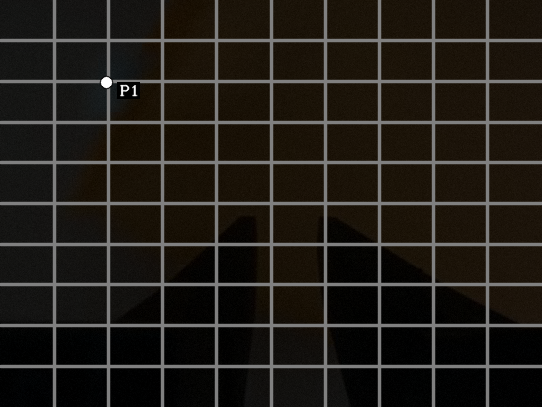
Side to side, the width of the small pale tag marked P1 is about 17 mm.
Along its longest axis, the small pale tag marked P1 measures 29 mm.
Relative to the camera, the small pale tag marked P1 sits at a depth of 150 mm.
